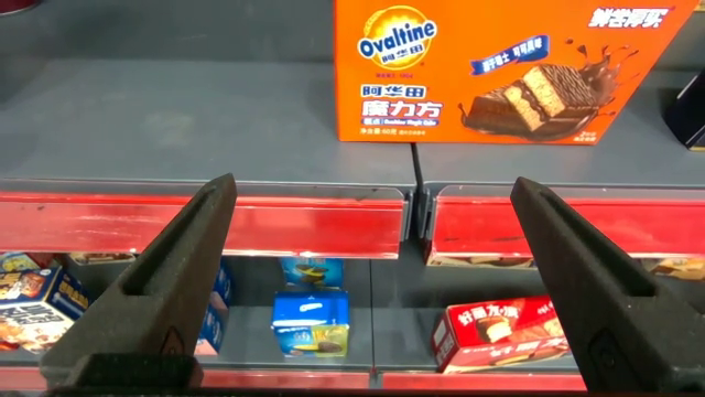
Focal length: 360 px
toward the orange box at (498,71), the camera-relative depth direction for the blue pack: closer
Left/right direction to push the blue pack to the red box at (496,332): right.
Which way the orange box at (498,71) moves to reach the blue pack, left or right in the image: left.
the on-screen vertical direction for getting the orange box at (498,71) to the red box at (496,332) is down
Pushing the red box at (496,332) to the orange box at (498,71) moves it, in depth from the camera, closer
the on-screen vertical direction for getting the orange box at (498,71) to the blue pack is down
